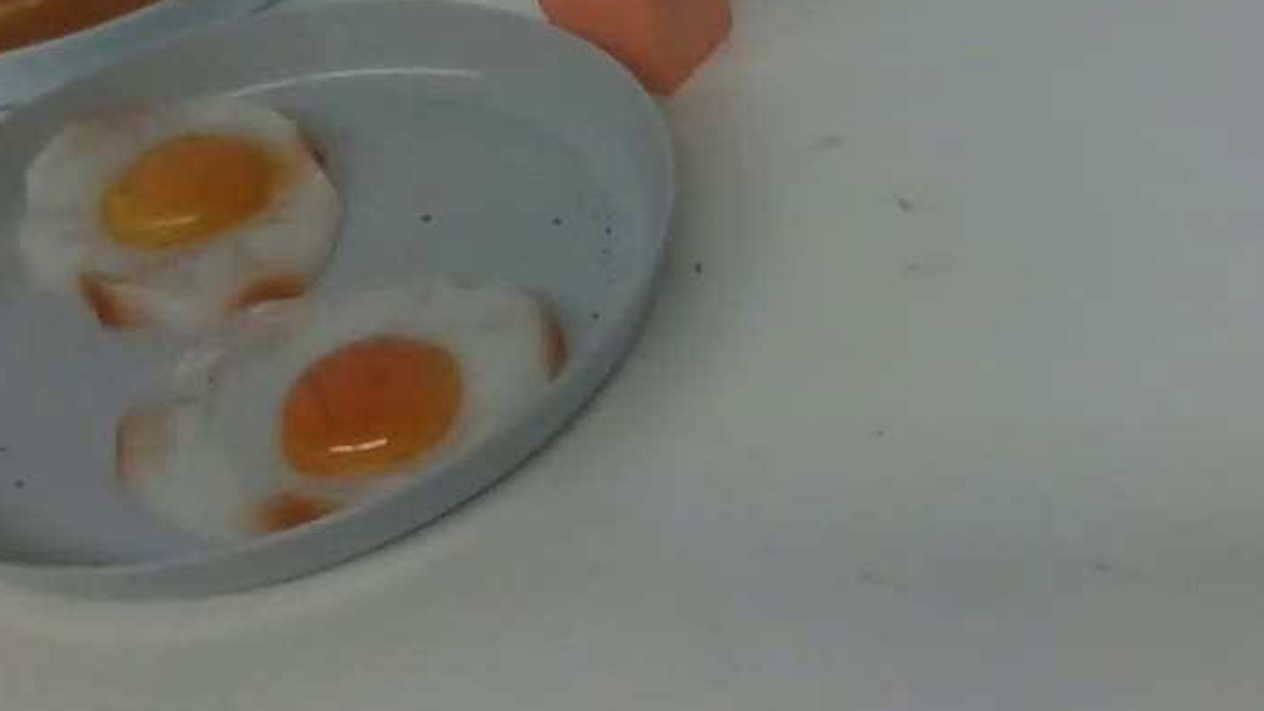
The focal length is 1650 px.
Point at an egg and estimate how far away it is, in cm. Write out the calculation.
Pixel: (180, 193)
Edges: (16, 235), (338, 200)
Apparent size = sqrt((338 - 16)^2 + (235 - 200)^2) = 324 px
True size ≈ 7.5 cm
Depth = focal length * true size / apparent size = 1650 * 7.5 / 324 = 38.2 cm
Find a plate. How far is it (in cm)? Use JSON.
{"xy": [488, 130], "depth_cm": 41.8}
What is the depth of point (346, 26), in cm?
43.7
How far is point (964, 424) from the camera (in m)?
0.330
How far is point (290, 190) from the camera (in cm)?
39.7
